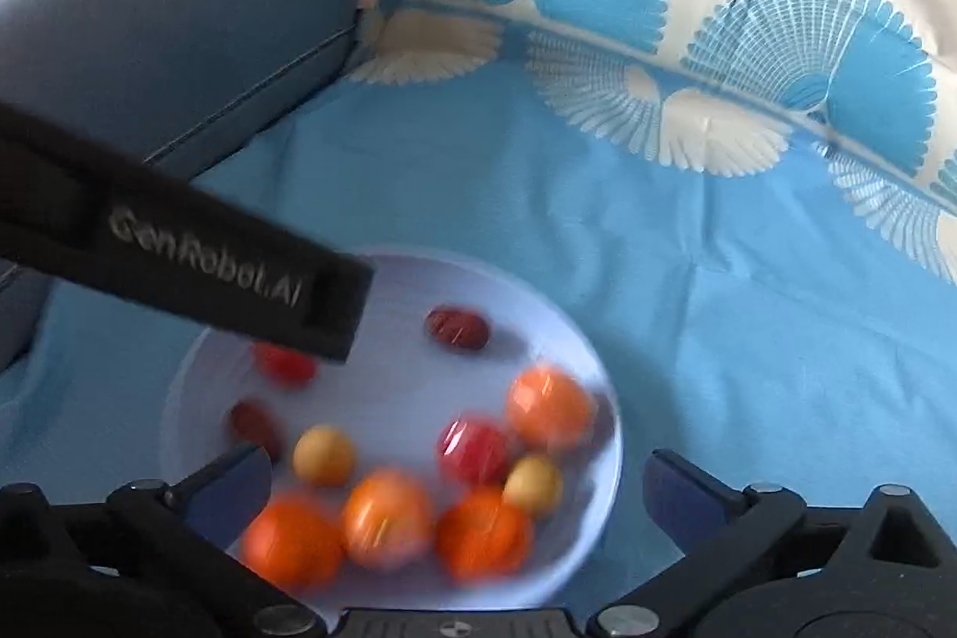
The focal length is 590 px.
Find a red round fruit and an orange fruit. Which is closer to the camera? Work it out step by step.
Red round fruit: pixel (473, 447), depth ≈ 23.7 cm
Orange fruit: pixel (483, 532), depth ≈ 20.9 cm
Compare the depths: 20.9 < 23.7
Closer: orange fruit
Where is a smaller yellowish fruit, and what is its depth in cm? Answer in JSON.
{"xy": [534, 482], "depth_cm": 23.0}
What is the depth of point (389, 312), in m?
0.301
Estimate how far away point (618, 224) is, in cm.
38.6
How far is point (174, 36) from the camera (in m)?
0.329
